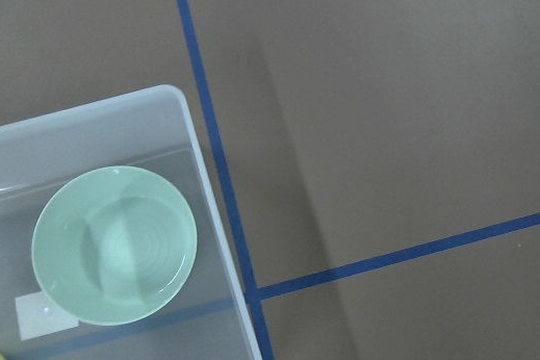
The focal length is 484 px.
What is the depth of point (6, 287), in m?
0.390
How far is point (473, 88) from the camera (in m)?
0.464
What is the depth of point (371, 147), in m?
0.443
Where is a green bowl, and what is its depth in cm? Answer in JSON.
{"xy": [114, 241], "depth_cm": 40.4}
